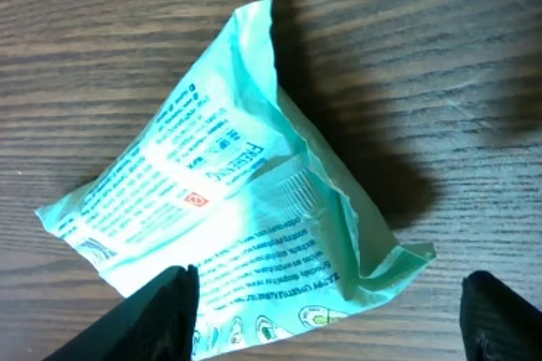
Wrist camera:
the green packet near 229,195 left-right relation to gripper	left
